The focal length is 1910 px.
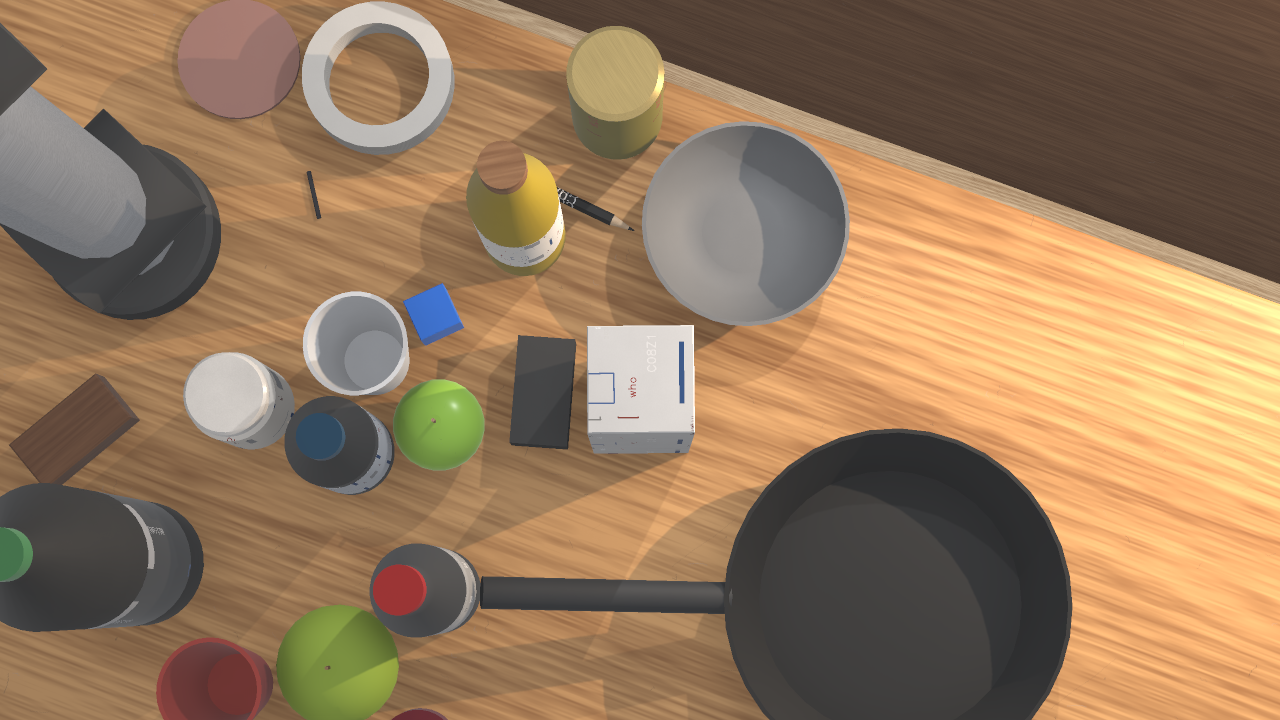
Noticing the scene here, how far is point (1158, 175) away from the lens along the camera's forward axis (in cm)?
206.6

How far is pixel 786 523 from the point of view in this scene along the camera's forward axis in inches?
53.73

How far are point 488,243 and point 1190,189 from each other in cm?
105.0

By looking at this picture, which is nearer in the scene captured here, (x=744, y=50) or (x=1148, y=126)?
(x=1148, y=126)

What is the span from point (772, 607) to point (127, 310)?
0.503m

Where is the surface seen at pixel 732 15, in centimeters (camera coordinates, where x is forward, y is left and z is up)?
(206.6, -10.0, 37.2)

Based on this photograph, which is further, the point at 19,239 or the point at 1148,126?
the point at 1148,126

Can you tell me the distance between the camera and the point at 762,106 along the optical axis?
232.9cm

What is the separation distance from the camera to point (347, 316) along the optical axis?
133.1 centimetres

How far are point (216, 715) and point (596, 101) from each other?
0.500 m

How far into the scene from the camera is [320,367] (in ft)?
4.278

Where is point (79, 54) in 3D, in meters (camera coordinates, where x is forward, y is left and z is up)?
(1.411, 0.413, 0.225)

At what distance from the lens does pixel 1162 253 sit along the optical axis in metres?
2.307

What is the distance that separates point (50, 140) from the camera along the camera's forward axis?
3.248 ft

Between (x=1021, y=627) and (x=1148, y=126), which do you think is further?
(x=1148, y=126)

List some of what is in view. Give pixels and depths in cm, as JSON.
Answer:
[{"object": "bottle", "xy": [339, 446], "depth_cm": 123.2}, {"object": "cube", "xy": [433, 314], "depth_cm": 135.6}]

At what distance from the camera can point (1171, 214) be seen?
2187 millimetres

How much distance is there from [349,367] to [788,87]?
39.73 inches
